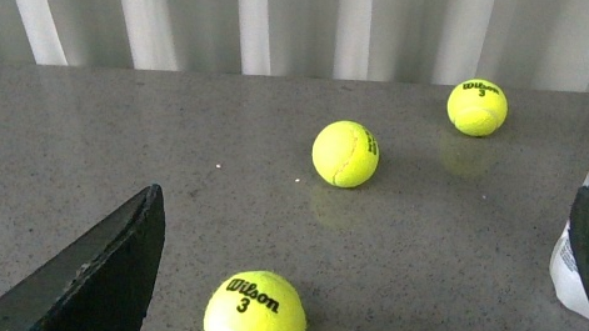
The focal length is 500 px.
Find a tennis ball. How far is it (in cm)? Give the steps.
Location: (254, 322)
Endpoints: (204, 324), (305, 324)
Apparent span = 305 - 204 = 101 px
Actual span ~ 6.7 cm
Depth = focal length * actual span / apparent span = 500 * 6.7 / 101 = 33.2 cm
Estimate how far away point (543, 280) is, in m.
0.42
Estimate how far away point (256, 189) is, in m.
0.50
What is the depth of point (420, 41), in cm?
70.9
